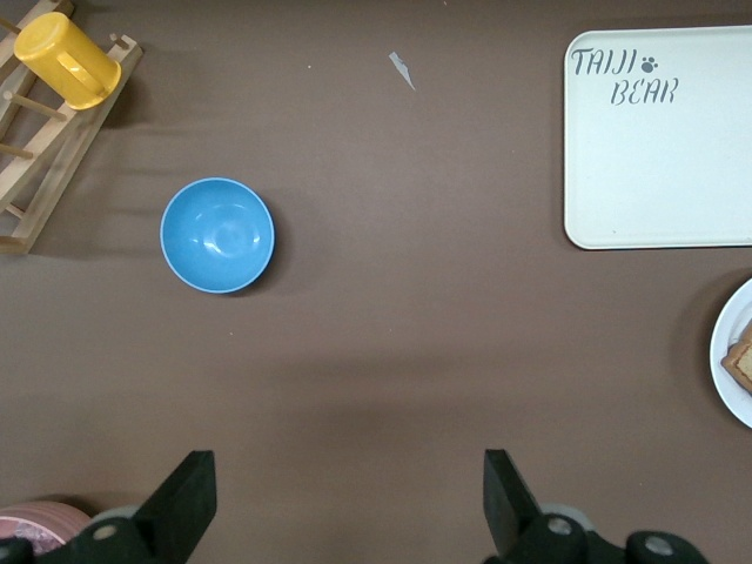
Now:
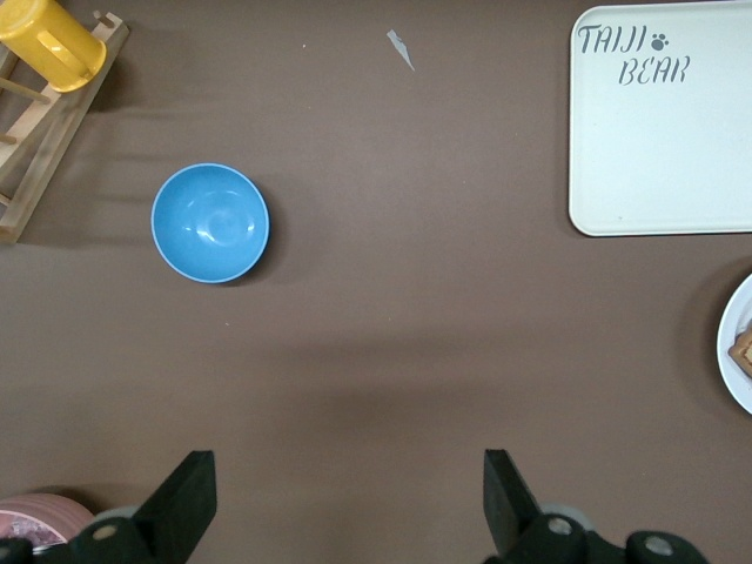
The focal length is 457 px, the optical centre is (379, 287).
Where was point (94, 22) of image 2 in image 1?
[110, 44]
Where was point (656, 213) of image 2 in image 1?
[648, 227]
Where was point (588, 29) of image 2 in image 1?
[580, 53]
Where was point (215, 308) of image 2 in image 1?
[220, 318]
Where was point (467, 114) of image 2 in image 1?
[465, 132]
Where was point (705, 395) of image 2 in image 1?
[700, 405]
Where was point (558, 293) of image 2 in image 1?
[555, 304]
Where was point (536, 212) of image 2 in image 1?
[532, 226]
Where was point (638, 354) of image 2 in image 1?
[633, 364]
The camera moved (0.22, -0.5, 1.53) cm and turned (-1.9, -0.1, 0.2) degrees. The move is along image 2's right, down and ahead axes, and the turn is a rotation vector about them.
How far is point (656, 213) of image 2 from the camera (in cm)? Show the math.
In image 1: (648, 227)
Lens distortion: small
With the camera's turn undone = (648, 227) rotated by (1.9, 0.1, -0.2) degrees = (650, 210)
Disparity in x = 650 - 656 = -6 px, too small to triangulate
Estimated depth ~ 54.9 cm
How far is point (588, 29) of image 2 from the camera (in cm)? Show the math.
In image 1: (580, 53)
Lens distortion: small
With the camera's turn undone = (580, 53) rotated by (1.9, 0.1, -0.2) degrees = (584, 33)
Disparity in x = 584 - 588 = -4 px, too small to triangulate
Estimated depth ~ 53.1 cm
